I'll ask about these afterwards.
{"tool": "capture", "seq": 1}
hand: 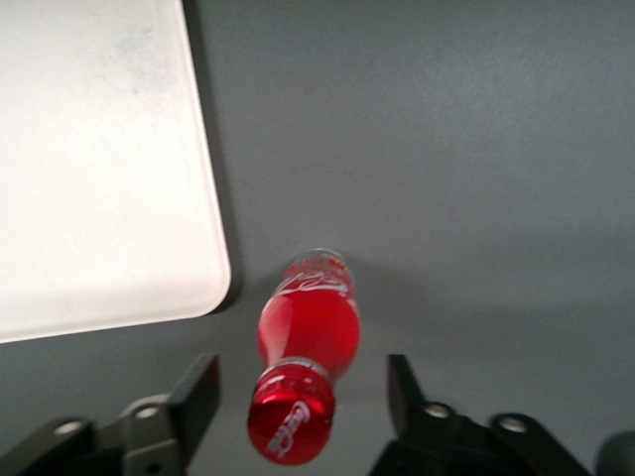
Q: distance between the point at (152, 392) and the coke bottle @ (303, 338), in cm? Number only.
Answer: 22.0
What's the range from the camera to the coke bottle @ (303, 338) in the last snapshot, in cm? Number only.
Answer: 15.5
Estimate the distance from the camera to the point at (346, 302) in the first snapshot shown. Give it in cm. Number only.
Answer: 19.2
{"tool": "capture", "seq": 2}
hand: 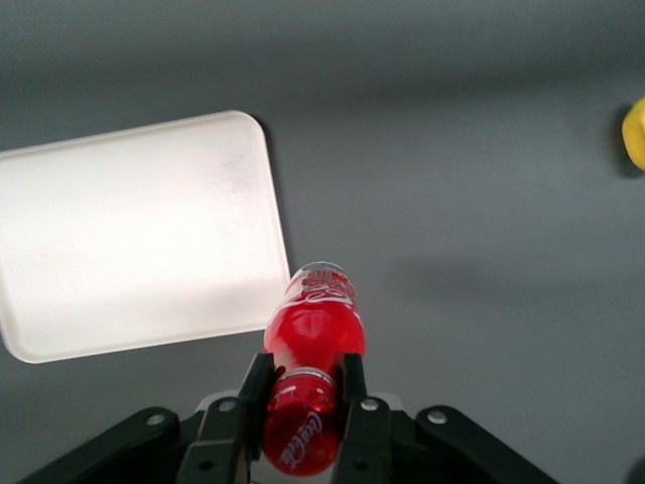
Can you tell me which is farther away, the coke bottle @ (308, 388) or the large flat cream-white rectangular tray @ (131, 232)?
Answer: large flat cream-white rectangular tray
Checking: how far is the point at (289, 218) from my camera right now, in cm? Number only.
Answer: 47.8
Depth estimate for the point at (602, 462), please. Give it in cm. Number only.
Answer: 52.0
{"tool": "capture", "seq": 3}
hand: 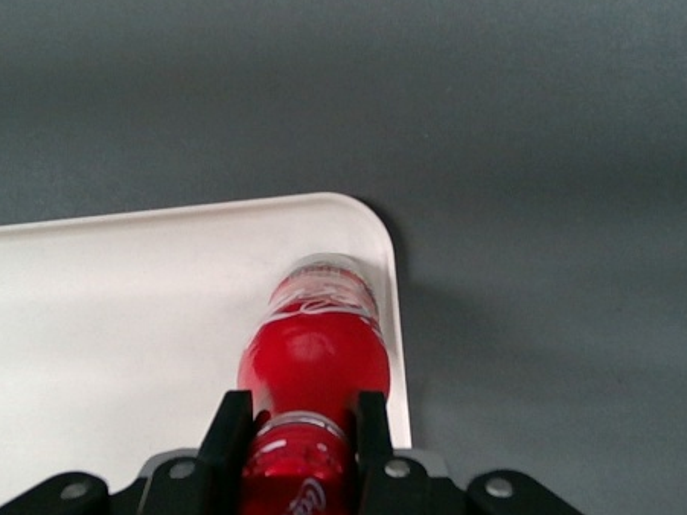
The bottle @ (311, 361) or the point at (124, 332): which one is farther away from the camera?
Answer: point at (124, 332)
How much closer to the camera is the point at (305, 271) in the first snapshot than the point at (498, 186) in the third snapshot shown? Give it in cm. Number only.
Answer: 6.8
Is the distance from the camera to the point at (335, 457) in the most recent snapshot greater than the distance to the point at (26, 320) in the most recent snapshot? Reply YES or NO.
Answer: NO
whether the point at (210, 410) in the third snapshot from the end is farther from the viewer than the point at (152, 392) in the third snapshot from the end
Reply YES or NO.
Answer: NO
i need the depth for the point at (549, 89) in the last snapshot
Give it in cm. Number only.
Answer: 29.6
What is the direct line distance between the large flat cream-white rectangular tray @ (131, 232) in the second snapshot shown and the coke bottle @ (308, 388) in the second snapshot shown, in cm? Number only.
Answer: 42.7
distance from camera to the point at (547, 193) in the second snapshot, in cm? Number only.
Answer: 47.4
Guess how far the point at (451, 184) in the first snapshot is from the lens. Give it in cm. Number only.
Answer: 28.5
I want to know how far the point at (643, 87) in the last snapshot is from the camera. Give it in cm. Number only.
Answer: 29.1
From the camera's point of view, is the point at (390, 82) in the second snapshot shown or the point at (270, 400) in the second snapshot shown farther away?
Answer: point at (390, 82) in the second snapshot shown
